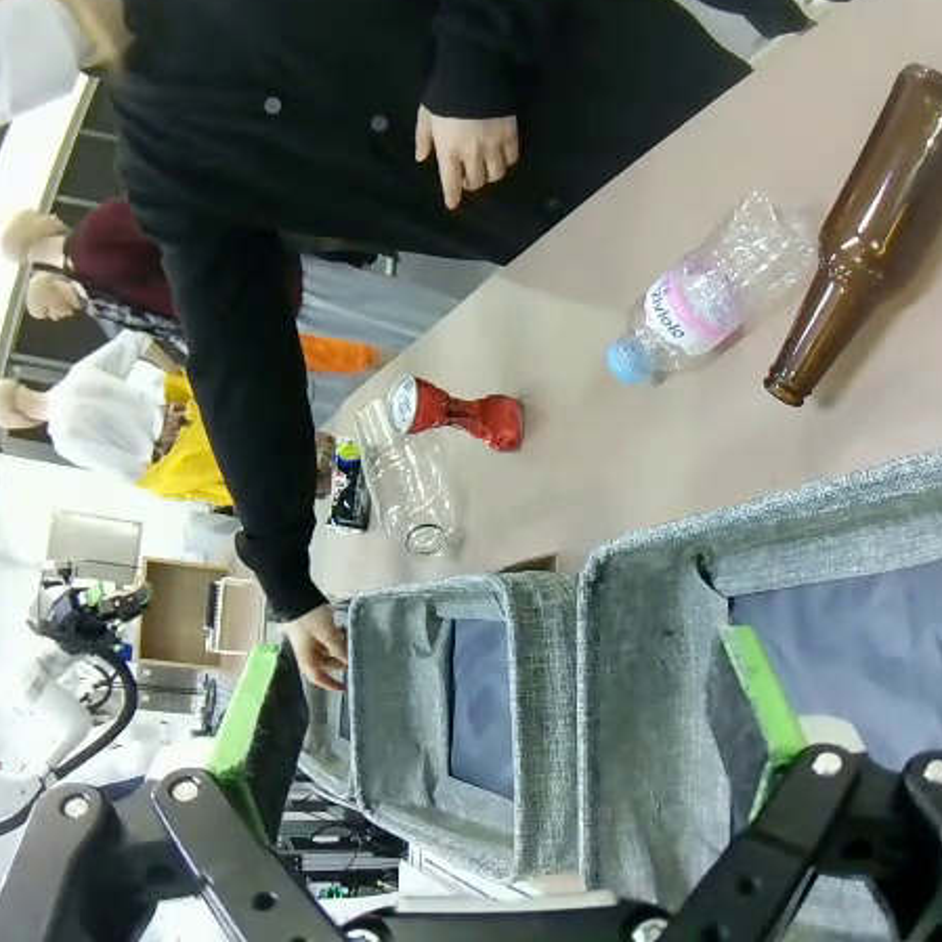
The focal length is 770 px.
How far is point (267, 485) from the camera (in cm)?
77.3
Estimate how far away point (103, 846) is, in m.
0.09
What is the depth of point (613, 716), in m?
0.43
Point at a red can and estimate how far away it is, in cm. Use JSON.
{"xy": [458, 416], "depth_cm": 69.1}
